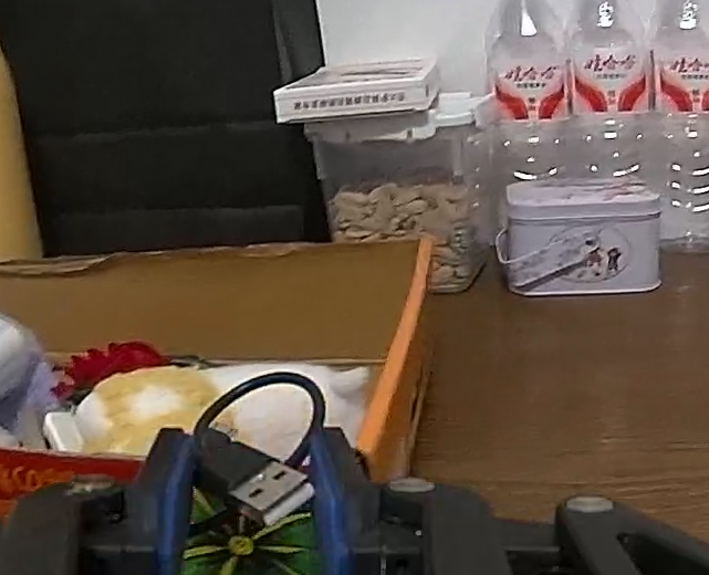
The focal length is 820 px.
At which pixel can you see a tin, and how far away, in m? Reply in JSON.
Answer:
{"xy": [576, 237], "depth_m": 0.526}

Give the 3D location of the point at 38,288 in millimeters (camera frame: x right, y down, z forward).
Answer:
(-192, 1, 475)

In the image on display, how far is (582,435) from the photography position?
363 mm

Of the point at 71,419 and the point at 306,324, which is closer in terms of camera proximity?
the point at 71,419

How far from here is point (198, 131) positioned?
1.903 feet

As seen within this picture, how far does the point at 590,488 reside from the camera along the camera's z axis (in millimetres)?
320

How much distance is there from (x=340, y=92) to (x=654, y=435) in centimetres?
28.4

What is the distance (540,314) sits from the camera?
509 millimetres

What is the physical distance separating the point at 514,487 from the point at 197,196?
0.357 metres

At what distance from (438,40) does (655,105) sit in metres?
0.182

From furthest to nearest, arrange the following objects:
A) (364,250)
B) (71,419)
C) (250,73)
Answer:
(250,73), (364,250), (71,419)

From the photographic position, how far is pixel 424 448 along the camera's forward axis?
0.366 m

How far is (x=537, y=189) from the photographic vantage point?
1.857 ft

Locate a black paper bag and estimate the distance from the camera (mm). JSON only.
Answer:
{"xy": [156, 54], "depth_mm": 575}

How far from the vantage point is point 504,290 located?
0.560 metres

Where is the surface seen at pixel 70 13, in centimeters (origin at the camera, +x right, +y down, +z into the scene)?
(-21.7, -21.3, 58.5)

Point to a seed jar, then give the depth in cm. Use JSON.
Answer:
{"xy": [399, 187], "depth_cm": 55.0}

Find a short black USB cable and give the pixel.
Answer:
[261,480]

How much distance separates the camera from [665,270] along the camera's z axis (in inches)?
22.22

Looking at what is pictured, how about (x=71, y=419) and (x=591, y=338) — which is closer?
(x=71, y=419)

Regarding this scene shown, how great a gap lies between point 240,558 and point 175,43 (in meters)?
0.431
